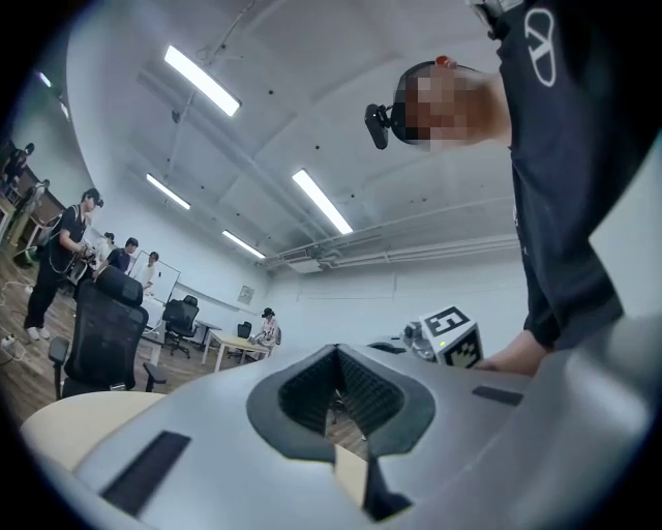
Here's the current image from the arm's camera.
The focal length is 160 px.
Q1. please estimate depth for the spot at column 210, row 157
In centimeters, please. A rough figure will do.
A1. ~227 centimeters

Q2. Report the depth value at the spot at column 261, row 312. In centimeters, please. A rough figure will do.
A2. ~514 centimeters

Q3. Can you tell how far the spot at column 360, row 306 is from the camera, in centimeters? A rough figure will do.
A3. ~326 centimeters

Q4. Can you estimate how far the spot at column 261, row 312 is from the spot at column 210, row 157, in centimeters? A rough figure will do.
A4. ~478 centimeters

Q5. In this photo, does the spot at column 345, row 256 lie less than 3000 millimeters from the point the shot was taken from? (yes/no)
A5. No

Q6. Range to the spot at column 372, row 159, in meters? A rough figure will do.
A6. ~2.23 meters

